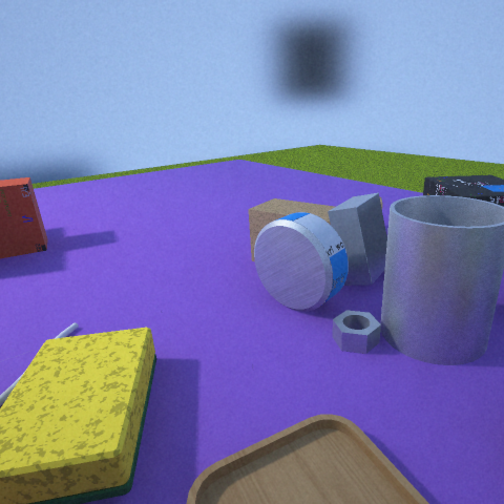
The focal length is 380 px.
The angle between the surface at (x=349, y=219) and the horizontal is 90 degrees.
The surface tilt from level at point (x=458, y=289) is 90 degrees.
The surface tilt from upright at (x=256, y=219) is 0 degrees.
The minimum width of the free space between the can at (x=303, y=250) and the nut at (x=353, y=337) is 0.7 in.
